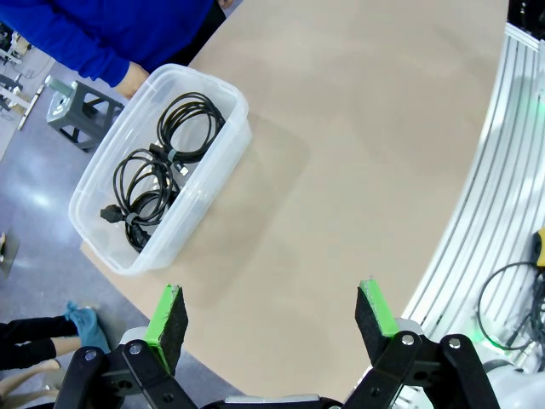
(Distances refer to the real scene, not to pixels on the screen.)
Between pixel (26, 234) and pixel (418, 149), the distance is 102.9 inches.
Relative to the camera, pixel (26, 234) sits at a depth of 74.2 inches.
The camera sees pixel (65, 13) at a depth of 19.4 inches.
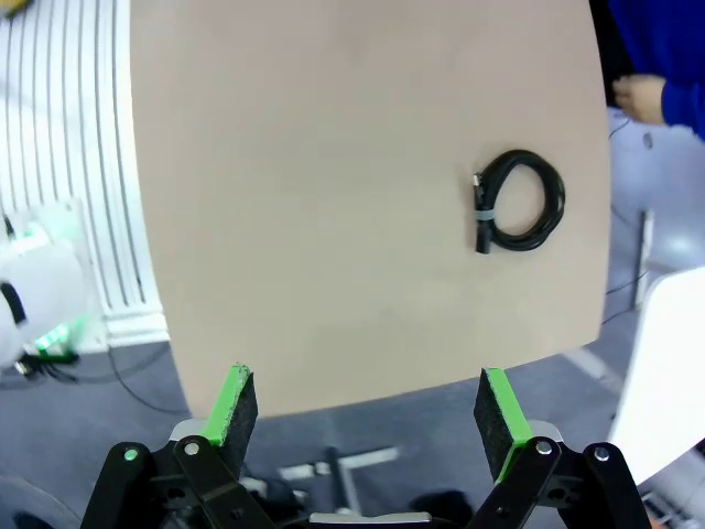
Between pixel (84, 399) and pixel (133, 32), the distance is 65.4 inches.
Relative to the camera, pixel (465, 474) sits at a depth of 69.5 inches.
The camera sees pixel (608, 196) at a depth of 19.1 inches.
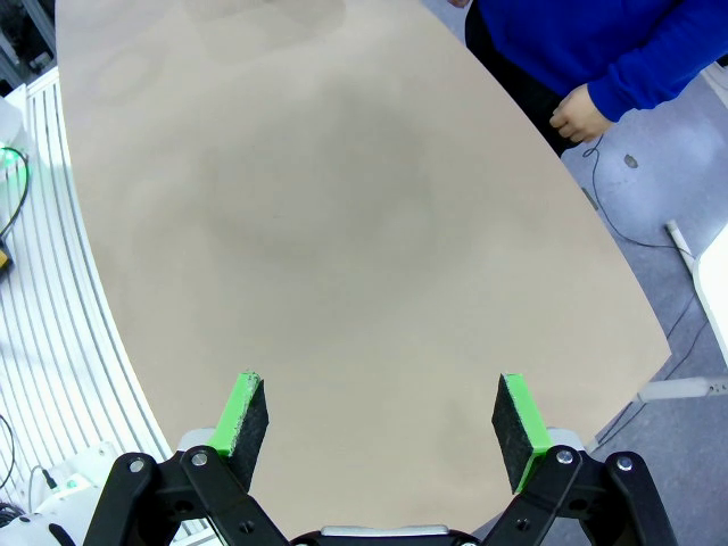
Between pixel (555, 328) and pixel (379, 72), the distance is 16.2 inches.
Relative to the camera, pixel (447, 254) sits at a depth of 18.2 inches.
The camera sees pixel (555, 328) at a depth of 17.8 inches.
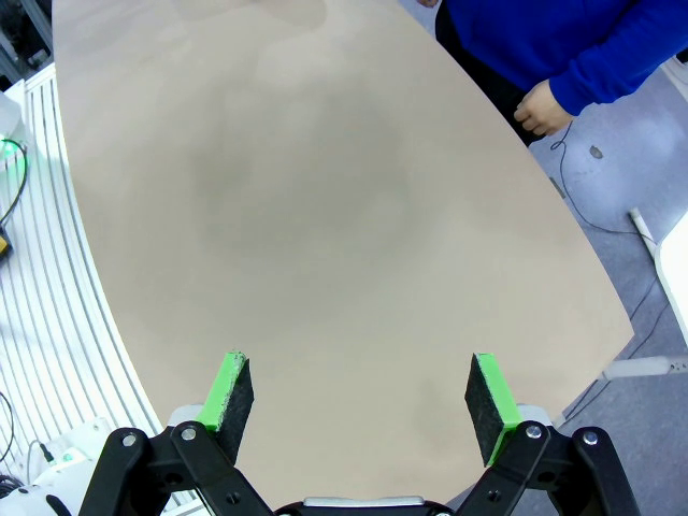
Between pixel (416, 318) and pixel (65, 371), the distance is 22.2 inches.
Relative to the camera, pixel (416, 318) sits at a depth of 17.2 inches.
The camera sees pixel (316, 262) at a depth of 17.5 inches.
